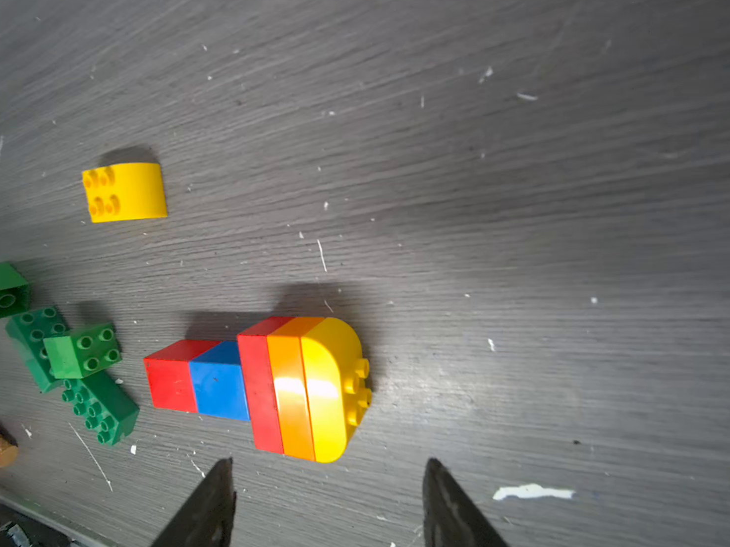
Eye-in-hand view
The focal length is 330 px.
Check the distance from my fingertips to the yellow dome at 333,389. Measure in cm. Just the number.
5.5
